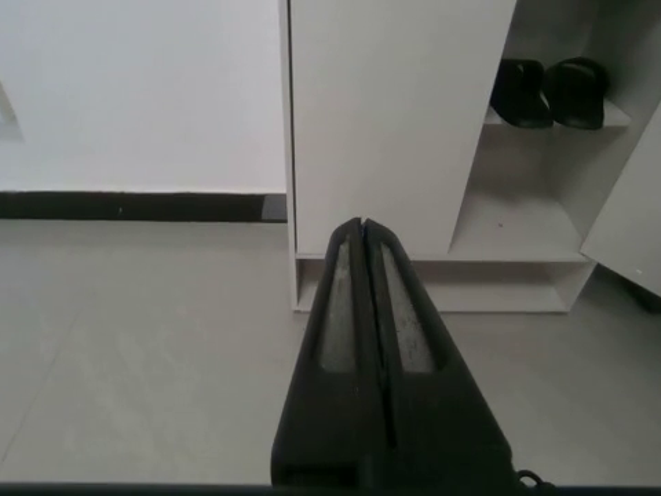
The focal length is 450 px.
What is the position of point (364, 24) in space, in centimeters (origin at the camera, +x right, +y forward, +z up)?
(3.6, 49.2, 24.2)

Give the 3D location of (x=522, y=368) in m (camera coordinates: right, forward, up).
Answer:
(0.323, 0.761, -0.203)

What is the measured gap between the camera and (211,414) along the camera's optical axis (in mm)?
671

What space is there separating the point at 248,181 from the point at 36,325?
473 millimetres

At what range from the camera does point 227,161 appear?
36.38 inches

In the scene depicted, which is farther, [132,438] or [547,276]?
[547,276]

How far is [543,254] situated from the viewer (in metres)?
0.760

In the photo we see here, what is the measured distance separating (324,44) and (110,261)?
645 mm

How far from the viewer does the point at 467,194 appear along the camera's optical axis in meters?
0.870

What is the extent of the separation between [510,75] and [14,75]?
844 millimetres

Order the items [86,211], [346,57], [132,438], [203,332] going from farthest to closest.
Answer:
[86,211], [203,332], [132,438], [346,57]

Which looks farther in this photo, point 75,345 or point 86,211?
point 86,211

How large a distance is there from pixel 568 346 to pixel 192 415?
0.644m

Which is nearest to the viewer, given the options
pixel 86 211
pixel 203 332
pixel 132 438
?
pixel 132 438

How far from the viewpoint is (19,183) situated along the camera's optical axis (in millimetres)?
942

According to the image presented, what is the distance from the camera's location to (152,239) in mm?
959

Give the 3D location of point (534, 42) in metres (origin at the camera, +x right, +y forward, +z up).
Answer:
(0.353, 0.787, 0.356)

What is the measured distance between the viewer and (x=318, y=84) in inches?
20.91

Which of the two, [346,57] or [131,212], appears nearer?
[346,57]

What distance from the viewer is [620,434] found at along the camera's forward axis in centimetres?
67.9

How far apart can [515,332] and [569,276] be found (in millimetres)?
140

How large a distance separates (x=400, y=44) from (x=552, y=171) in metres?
0.531

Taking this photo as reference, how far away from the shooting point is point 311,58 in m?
0.510
